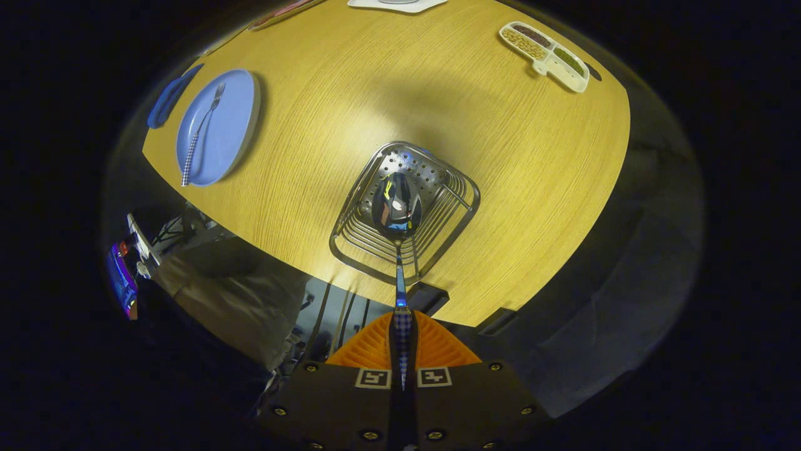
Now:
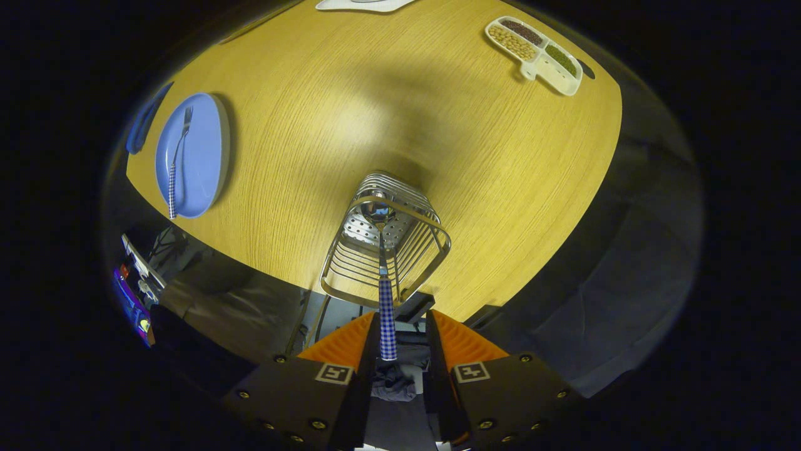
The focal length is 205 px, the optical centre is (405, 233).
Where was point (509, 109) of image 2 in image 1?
[525, 101]
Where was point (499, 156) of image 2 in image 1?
[518, 142]
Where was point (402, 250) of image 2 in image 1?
[418, 234]
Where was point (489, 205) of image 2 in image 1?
[509, 191]
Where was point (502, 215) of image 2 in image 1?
[522, 203]
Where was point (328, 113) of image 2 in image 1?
[357, 92]
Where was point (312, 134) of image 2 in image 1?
[339, 111]
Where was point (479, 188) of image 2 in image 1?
[500, 172]
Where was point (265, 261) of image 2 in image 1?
[272, 240]
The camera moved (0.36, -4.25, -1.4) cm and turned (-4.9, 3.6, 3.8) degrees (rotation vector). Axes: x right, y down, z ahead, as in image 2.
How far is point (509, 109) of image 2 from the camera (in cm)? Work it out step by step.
In image 1: (525, 101)
Lens distortion: too large to triangulate
Depth by eye ≈ 16.2 cm
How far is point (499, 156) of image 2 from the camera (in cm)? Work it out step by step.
In image 1: (518, 142)
Lens distortion: too large to triangulate
Depth by eye ≈ 19.4 cm
